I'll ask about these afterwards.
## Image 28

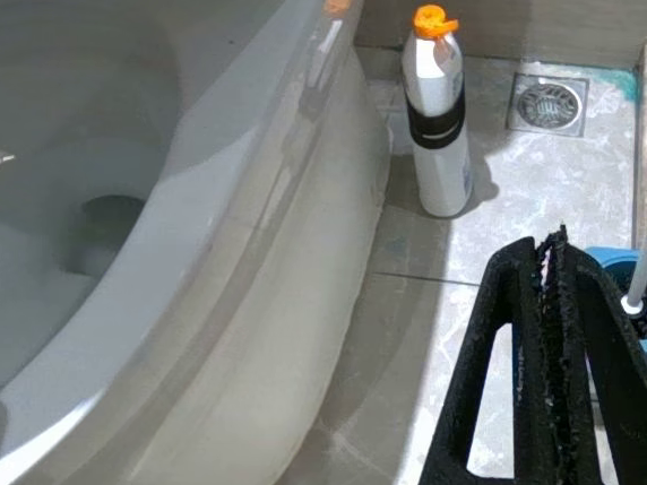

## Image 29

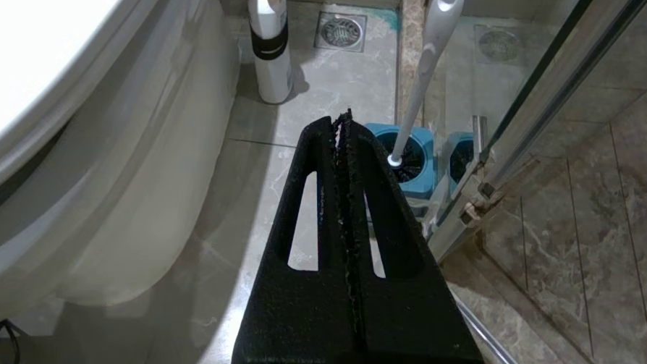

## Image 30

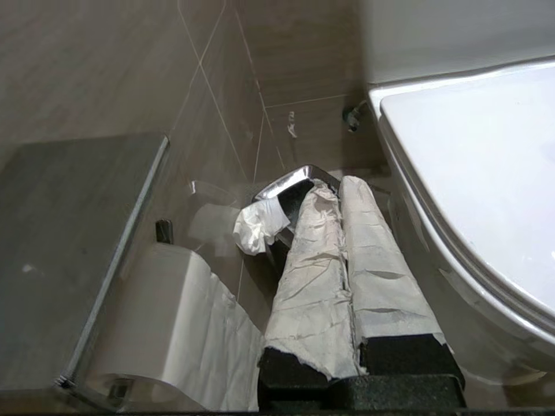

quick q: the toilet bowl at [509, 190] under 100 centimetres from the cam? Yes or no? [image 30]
Yes

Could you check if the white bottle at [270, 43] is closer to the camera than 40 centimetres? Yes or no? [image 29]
No

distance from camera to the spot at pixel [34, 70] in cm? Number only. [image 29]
33.0

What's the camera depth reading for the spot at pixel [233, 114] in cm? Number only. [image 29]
84.6

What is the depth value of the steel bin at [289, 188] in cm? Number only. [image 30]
82.0

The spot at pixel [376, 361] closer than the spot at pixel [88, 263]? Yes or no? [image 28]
No

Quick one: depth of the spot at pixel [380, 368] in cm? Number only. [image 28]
77.2

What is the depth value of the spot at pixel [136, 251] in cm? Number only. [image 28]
39.9

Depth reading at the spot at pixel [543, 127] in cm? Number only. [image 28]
89.9

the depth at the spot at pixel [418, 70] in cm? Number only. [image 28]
68.2

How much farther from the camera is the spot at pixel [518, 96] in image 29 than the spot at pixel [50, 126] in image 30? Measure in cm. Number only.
6.1

